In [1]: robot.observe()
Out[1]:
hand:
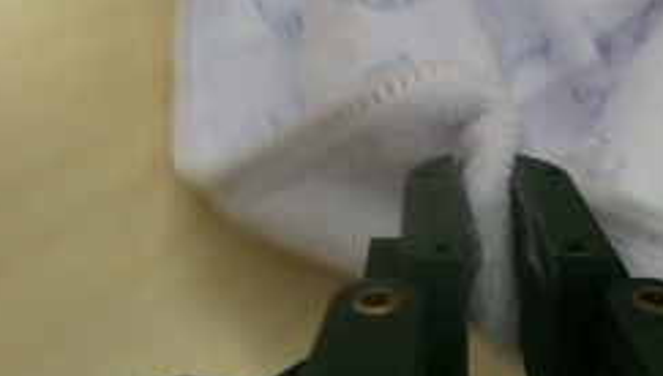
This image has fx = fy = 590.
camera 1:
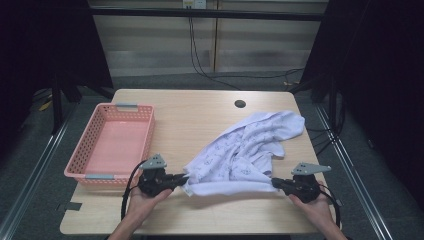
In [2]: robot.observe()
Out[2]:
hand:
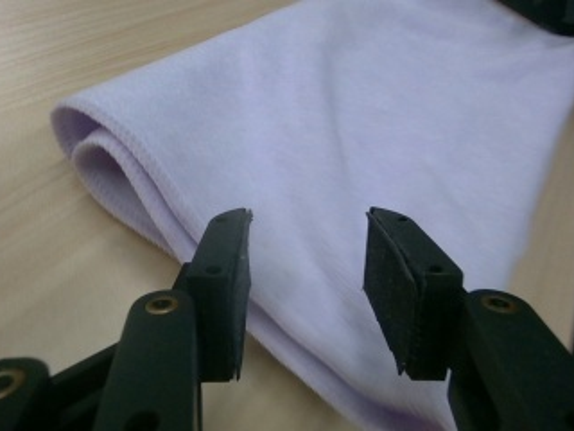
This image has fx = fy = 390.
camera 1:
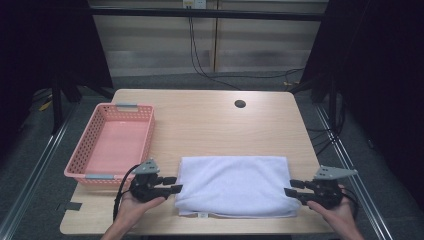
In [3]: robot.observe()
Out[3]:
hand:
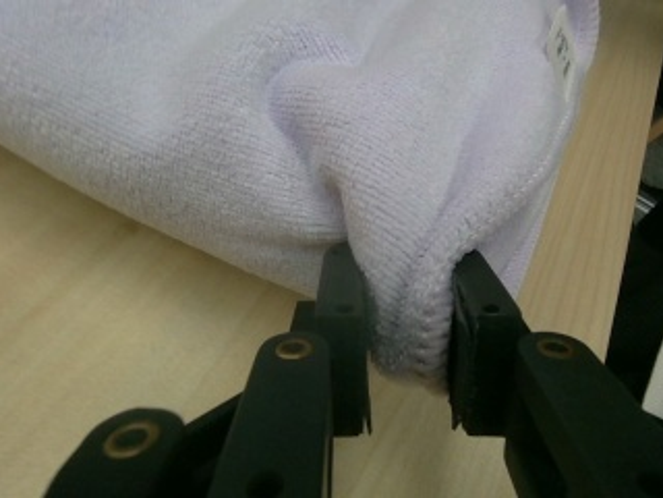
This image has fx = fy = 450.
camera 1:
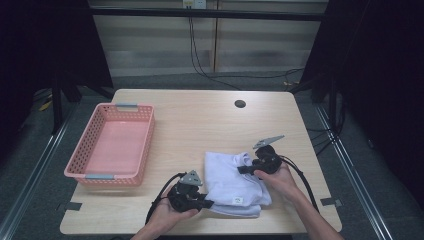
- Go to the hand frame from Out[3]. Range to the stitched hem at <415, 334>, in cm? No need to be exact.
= 9
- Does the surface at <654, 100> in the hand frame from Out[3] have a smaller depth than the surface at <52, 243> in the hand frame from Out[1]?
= nope
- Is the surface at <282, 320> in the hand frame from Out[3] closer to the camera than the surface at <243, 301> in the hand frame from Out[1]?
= yep
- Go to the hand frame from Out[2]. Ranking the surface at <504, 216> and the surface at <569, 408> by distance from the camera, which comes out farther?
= surface at <504, 216>
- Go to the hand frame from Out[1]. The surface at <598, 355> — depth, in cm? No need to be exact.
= 7
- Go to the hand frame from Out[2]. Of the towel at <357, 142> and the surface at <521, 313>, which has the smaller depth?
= surface at <521, 313>
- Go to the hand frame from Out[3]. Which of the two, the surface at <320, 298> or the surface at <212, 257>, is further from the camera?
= surface at <212, 257>
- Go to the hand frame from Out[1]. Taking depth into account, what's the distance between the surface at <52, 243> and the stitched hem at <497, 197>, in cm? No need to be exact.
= 12
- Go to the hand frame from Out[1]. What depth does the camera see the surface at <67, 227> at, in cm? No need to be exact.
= 16
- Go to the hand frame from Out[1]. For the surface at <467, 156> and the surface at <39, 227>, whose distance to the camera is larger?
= surface at <39, 227>
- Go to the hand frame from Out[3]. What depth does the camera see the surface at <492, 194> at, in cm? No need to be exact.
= 10
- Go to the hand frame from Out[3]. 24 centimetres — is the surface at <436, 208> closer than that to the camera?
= yep
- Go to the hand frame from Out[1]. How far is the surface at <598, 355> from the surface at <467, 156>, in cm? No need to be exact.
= 4
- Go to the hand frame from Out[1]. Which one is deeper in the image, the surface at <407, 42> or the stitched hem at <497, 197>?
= surface at <407, 42>
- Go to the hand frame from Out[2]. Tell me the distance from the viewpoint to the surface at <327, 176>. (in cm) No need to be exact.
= 19
